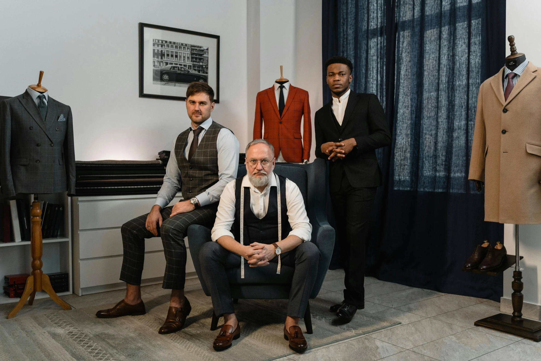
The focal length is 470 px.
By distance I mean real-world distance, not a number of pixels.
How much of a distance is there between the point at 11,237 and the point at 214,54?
94.0 inches

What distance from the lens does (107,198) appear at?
3451 mm

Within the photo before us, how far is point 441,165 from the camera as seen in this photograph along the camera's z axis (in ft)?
11.6

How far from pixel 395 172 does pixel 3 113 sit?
285cm

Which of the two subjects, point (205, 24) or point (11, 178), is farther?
point (205, 24)

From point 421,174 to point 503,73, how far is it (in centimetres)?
115

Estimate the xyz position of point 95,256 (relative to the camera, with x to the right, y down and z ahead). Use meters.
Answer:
(-1.27, 0.55, 3.41)

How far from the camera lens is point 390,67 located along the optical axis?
386 cm

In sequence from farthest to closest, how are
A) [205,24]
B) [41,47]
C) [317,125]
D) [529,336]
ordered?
[205,24]
[41,47]
[317,125]
[529,336]

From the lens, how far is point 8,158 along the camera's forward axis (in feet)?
9.14

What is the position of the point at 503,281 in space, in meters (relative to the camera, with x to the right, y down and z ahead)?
(1.55, 0.67, 3.13)

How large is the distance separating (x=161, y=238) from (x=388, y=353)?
1.35m

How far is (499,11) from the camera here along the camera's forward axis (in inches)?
124

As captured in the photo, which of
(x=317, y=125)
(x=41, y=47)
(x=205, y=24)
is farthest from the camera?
(x=205, y=24)

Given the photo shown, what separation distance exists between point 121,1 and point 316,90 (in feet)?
6.26

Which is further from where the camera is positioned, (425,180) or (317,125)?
(425,180)

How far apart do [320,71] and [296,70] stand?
0.30 meters

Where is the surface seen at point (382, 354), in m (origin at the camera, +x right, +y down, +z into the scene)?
(0.54, 0.84, 2.26)

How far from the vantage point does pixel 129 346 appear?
2.34 m

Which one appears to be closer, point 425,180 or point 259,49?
point 425,180

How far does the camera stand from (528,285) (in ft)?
9.45

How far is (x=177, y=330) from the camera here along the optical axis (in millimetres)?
2566

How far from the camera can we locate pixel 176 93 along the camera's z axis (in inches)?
169
